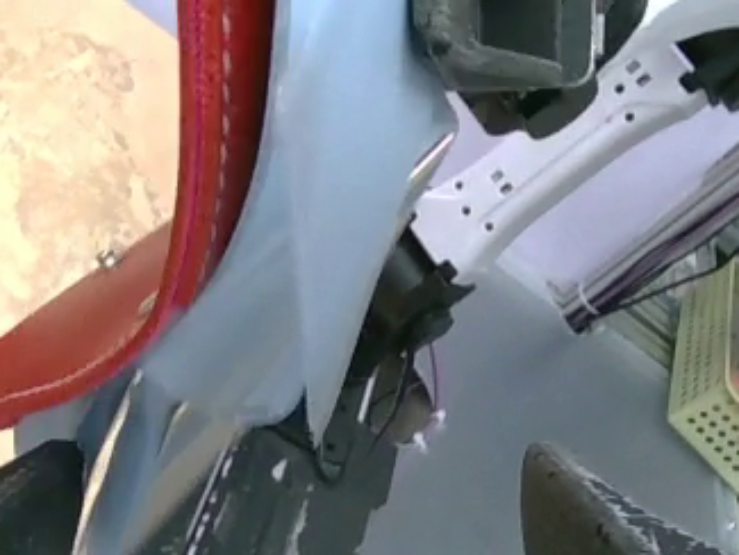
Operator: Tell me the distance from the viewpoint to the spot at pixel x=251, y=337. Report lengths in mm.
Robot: It's 120 mm away.
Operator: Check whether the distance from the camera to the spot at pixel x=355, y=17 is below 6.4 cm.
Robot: No
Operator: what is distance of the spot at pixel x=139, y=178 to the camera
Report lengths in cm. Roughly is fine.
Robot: Depth: 70 cm.
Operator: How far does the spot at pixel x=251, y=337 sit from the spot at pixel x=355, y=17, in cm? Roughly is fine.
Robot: Roughly 4 cm in a straight line.
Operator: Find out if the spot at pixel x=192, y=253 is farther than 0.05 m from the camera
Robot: Yes
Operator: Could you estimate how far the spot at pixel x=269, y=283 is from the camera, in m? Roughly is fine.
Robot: Estimated at 0.12 m.
